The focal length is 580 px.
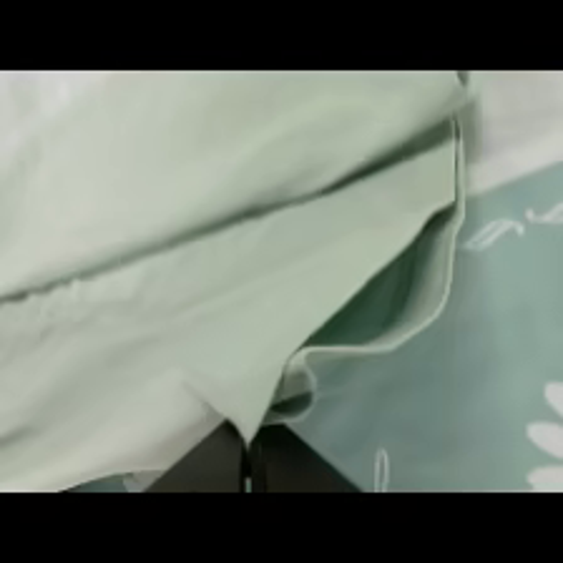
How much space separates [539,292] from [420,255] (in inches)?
2.05

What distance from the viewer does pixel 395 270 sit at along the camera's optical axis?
10.62 inches

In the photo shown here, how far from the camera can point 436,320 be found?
0.888ft

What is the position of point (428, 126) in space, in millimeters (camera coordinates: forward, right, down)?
(256, 82, -83)

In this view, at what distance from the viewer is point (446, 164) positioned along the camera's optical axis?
261 millimetres

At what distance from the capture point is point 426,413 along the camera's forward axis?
277 millimetres

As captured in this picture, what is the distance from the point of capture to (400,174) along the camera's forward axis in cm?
26.6

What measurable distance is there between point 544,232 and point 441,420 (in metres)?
0.096

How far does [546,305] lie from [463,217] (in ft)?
0.170

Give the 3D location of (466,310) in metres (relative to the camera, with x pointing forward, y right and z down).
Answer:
(0.263, 0.101, -0.001)

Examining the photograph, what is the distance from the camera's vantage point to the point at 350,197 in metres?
0.271

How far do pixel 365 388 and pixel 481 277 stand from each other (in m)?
0.075

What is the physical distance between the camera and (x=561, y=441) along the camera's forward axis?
244 mm

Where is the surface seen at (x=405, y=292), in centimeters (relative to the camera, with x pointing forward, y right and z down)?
(27.4, 7.7, -1.0)

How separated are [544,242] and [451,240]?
3.8cm

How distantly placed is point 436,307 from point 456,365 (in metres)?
0.028

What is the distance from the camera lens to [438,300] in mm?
267

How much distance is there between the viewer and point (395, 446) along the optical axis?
0.285m
